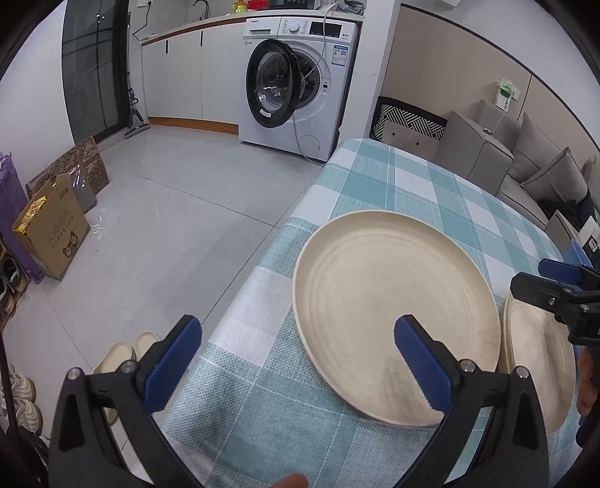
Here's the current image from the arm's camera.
- farther from camera: the spot at (422, 212) or the spot at (360, 128)?
- The spot at (360, 128).
- What depth would a depth sensor at the camera report for the spot at (111, 315)? Round it.
- 22 in.
- I need to know: is the spot at (235, 116) over 100 in from the camera? Write 1 for yes and 0 for no.
- 0
- Estimate the camera's range to the spot at (203, 360). Round it.
- 5 in.
- The spot at (146, 390) or the spot at (164, 109): which one is nearer the camera?
- The spot at (146, 390).
